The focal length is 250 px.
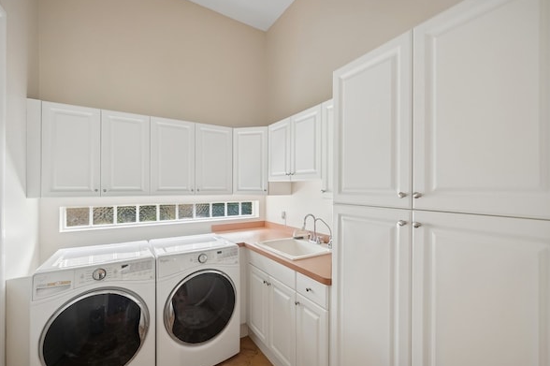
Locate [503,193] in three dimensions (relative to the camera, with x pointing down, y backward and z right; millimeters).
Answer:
(33, -775, 716)

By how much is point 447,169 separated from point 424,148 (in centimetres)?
12

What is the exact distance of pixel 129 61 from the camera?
95.1 inches

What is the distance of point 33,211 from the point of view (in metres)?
1.89

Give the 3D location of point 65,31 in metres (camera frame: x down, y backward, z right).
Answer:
(-1.29, -2.14, -1.79)

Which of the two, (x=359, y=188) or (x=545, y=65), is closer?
(x=545, y=65)

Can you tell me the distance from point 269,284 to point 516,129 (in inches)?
67.3

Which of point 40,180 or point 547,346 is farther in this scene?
point 40,180

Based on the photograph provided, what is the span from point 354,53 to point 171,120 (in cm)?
171

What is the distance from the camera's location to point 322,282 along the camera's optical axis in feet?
4.61

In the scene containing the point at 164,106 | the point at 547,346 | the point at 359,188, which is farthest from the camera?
the point at 164,106

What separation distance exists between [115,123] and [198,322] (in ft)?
5.74

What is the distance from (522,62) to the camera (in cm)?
74

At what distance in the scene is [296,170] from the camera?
2163 millimetres

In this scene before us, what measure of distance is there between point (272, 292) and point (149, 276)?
2.99ft

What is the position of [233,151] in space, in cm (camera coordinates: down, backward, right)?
(-34, -268, -45)

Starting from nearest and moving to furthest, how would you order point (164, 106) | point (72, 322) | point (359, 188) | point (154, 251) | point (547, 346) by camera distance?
point (547, 346) < point (359, 188) < point (72, 322) < point (154, 251) < point (164, 106)

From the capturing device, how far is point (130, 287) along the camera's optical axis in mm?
1689

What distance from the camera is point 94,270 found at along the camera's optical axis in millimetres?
1593

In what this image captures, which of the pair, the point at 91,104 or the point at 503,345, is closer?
the point at 503,345

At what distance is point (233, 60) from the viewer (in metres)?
3.02

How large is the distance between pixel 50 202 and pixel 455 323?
2803 millimetres

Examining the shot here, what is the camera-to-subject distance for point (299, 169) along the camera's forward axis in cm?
212
